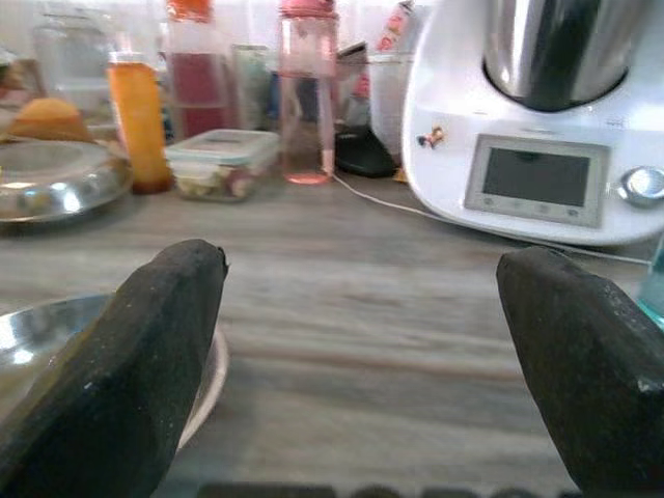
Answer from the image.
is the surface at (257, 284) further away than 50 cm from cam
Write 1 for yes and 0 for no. 0
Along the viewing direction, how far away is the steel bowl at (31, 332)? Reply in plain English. Roughly 24.2 cm from the viewpoint.
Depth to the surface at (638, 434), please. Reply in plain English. Approximately 5.7 cm.
